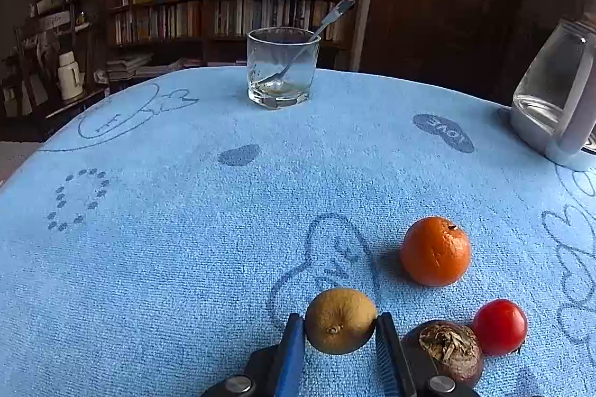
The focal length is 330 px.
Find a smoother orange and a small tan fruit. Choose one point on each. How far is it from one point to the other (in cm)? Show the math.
Smoother orange: pixel (436, 251), depth ≈ 16.1 cm
Small tan fruit: pixel (341, 316), depth ≈ 11.4 cm
Offset across the image ≈ 5.3 cm
Depth offset = 16.1 - 11.4 = 4.7 cm
Straight-line distance = sqrt(offset across the image^2 + depth offset^2) = sqrt(5.3^2 + 4.7^2) = 7.1 cm
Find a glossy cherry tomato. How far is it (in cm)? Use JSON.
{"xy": [500, 323], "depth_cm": 14.1}
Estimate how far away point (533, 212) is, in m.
0.238
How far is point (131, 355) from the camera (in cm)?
11.9
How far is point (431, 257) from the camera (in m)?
0.161
